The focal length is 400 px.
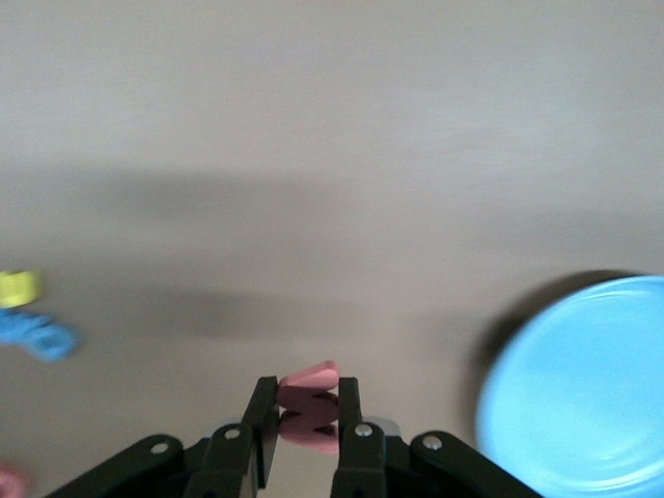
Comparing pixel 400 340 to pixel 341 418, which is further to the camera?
pixel 400 340

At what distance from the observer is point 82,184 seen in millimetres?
266

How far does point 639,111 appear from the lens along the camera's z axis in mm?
256

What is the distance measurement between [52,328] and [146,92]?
177 mm

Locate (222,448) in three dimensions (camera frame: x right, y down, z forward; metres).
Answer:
(-0.030, 0.054, 0.109)

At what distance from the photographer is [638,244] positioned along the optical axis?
274mm

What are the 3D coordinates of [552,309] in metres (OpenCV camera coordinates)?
(0.141, 0.038, 0.258)

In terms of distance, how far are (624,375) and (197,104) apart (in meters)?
0.352

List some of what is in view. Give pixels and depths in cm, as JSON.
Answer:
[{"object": "small red letter", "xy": [309, 386], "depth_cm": 14.7}]

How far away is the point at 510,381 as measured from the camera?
28.5 centimetres

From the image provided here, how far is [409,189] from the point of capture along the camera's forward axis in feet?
0.875

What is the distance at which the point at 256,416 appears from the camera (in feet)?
0.421

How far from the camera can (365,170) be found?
0.264m

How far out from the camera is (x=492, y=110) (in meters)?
0.256

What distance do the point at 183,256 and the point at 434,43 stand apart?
215mm

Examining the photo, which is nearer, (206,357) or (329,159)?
(329,159)

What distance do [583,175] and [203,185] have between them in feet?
0.828

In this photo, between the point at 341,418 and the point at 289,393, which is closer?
the point at 341,418
